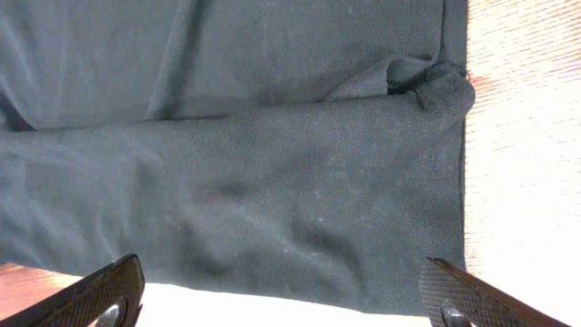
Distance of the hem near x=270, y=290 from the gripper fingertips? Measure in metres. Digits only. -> 0.128
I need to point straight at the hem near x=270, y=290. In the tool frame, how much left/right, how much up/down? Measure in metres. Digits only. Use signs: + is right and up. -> -0.013, -0.098
